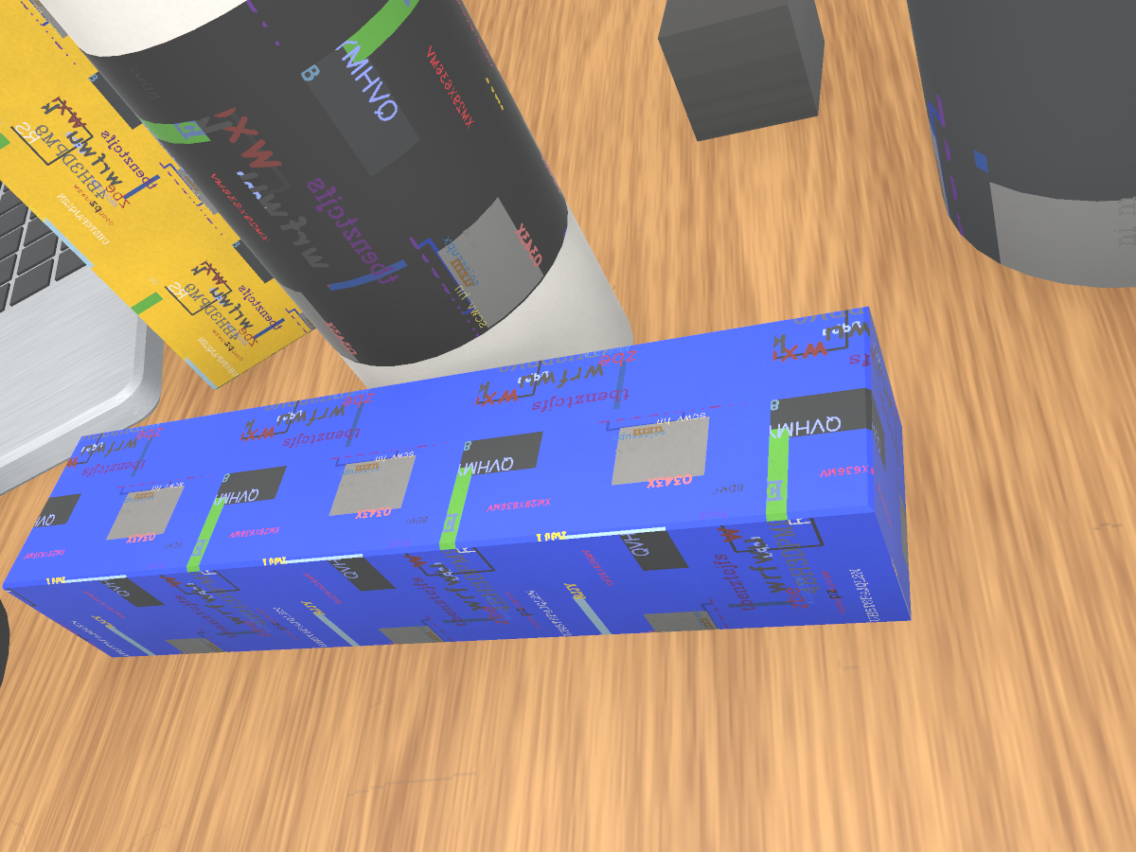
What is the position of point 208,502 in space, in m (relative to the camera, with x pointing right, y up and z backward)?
(-0.074, -0.016, -0.213)

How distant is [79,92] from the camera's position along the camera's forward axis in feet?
0.78

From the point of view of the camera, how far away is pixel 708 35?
25.6 cm

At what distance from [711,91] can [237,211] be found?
0.14 metres

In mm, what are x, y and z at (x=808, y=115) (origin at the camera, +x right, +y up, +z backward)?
(63, 80, -269)

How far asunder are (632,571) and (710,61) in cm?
14.7

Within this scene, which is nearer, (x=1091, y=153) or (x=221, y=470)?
(x=1091, y=153)

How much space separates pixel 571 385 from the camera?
0.19 m

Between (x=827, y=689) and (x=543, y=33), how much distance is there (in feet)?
0.85

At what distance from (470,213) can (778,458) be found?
0.07 metres

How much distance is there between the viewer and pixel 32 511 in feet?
0.99

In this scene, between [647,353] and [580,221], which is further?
[580,221]

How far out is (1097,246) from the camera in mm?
187

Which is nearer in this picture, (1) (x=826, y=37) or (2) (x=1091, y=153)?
(2) (x=1091, y=153)

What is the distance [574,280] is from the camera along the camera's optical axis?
0.22m

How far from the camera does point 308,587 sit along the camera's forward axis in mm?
201

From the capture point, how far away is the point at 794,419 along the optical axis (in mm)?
166
